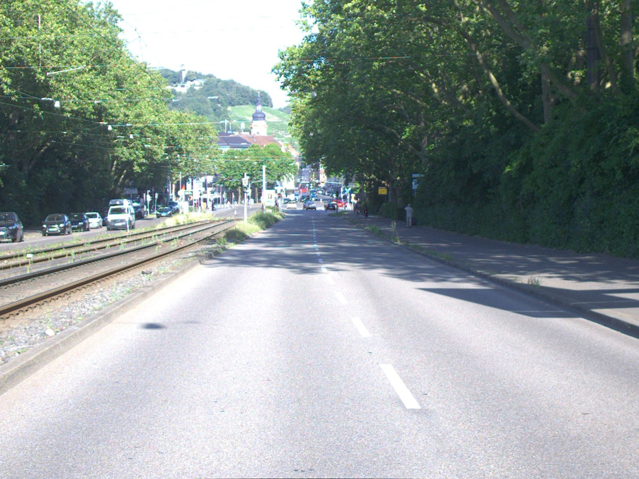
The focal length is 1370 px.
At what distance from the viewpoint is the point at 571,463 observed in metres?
8.41

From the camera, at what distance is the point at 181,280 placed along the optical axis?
27.4 metres

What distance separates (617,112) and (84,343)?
75.1ft

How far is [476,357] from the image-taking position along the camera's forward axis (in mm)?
14245

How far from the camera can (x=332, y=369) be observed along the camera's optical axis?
13053mm

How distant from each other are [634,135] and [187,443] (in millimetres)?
30449

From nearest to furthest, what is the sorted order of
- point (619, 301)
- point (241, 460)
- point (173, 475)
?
point (173, 475) → point (241, 460) → point (619, 301)

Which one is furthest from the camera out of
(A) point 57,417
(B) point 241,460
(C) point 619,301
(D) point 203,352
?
(C) point 619,301

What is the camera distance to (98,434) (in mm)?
9225

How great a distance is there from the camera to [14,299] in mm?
21477

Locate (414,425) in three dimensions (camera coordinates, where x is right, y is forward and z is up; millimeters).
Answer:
(672, 9702, -1308)

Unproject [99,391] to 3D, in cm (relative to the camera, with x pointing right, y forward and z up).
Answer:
(-183, 1138, -126)

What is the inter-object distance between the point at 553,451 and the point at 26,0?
70932mm

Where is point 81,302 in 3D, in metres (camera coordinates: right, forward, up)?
(-3.49, 20.05, -0.92)

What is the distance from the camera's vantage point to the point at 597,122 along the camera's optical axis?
3549 cm

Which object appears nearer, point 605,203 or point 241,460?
point 241,460

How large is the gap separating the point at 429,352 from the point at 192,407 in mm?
4710

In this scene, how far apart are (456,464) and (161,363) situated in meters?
5.63

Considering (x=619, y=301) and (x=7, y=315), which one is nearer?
(x=7, y=315)

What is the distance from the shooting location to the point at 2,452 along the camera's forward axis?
8.44 m

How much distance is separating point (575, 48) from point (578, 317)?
2477cm

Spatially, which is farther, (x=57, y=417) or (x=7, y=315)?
(x=7, y=315)

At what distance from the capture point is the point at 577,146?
139 feet
